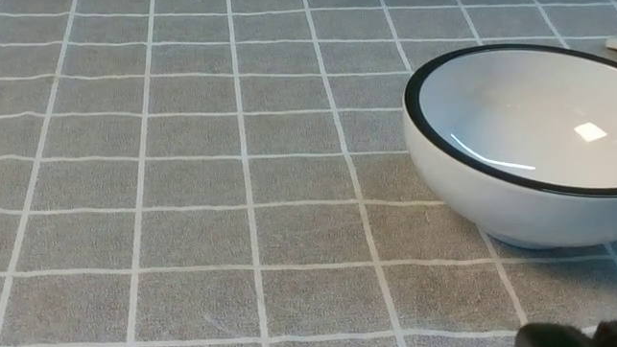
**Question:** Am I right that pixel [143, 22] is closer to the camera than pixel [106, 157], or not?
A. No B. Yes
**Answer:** A.

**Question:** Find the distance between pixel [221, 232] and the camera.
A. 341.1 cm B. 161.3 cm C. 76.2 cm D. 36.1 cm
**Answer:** D.

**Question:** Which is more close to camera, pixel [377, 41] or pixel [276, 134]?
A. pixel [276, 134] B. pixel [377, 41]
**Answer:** A.

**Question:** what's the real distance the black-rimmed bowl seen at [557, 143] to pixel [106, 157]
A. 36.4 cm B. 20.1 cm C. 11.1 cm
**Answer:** B.

